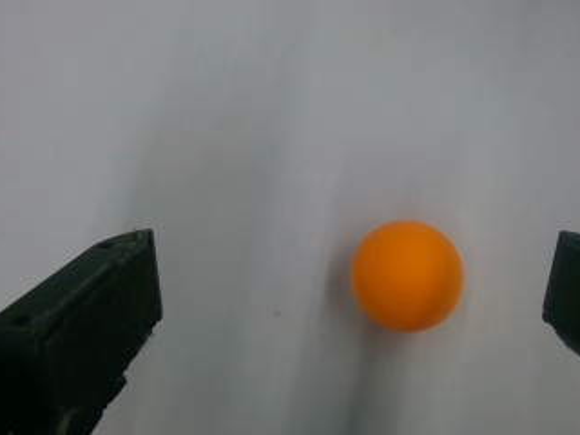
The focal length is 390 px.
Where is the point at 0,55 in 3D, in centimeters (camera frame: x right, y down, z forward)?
(-15.8, -8.9, 22.6)

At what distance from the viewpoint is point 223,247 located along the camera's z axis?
0.596ft

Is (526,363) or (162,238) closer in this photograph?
(526,363)

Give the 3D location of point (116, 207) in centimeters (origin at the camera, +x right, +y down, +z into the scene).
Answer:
(-8.3, -0.5, 19.6)

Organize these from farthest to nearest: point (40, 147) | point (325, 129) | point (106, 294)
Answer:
point (40, 147) → point (325, 129) → point (106, 294)

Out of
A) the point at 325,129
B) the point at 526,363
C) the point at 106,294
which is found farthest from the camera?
the point at 325,129

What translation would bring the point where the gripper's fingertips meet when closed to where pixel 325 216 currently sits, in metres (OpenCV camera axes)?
(-0.002, -0.008, 0.063)

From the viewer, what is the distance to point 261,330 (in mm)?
172

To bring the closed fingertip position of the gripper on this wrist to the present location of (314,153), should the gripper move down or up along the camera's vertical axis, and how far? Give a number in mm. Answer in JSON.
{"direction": "up", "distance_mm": 37}

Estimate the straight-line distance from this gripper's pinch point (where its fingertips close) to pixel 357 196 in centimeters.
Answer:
6.6

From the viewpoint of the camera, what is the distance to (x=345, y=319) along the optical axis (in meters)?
0.17

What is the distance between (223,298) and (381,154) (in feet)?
0.31

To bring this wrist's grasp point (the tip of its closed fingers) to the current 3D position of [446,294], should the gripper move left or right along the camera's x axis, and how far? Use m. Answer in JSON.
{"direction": "right", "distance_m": 0.035}

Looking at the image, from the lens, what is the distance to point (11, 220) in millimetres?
205

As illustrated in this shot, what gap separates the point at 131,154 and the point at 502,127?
6.91 inches

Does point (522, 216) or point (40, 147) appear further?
point (40, 147)

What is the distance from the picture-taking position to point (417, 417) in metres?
0.15

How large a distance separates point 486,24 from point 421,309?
0.14 meters

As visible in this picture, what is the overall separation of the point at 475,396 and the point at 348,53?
161 mm

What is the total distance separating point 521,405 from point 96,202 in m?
0.21

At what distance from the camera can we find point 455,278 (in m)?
0.13

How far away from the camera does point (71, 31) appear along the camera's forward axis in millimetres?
221

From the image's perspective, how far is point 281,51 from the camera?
0.20 m

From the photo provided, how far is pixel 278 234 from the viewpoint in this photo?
0.18m

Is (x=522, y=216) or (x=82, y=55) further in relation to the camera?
(x=82, y=55)

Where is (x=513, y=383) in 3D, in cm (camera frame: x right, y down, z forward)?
(8.9, 6.6, 14.9)

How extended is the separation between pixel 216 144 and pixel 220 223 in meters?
0.04
